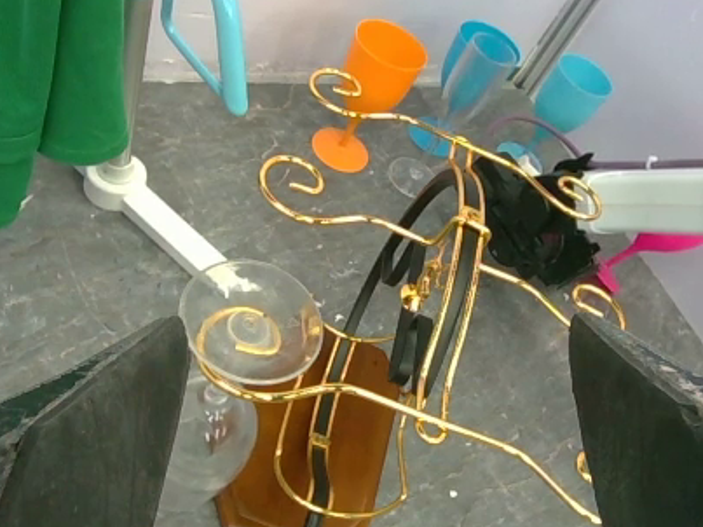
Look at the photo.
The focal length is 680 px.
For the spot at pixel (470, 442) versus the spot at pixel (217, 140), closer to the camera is the spot at pixel (470, 442).
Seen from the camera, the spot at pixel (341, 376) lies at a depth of 62.5cm.
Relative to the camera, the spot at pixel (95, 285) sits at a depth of 62.4cm.
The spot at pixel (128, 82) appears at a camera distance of 57.2cm.
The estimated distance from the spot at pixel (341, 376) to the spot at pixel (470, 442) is 15.0cm.
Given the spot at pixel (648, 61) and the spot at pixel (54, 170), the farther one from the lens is the spot at pixel (648, 61).
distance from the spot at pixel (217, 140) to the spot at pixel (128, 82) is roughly 21.6cm
